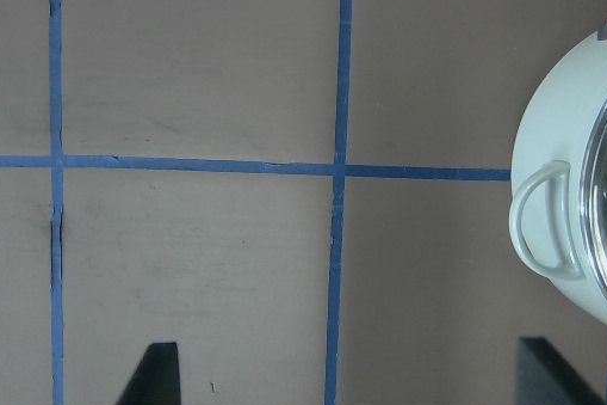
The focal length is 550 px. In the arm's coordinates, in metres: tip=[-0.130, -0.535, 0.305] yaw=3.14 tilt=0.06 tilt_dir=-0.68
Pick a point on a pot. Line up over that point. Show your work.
Pot: pixel (559, 141)
Where the gripper would land: (331, 198)
Offset right in the image ≈ 0.146 m
Offset up in the image ≈ 0.051 m
Image right, in the arm's axes = (cos(yaw), sin(yaw)) = (cos(3.14), sin(3.14)) = (-1.000, 0.002)
Image up, in the arm's axes = (-sin(yaw), cos(yaw)) = (-0.002, -1.000)
Move = offset right × image right + offset up × image up = 0.146 × (-1.000, 0.002) + 0.051 × (-0.002, -1.000) = (-0.146, -0.051) m
Target = tip + move = (-0.130, -0.535) + (-0.146, -0.051) = (-0.276, -0.586) m
Distance to move = √((-0.146)² + (-0.051)²) = 0.155 m
Lined up before the move (within 0.02 m)? 0.155 ≥ 0.02, so no
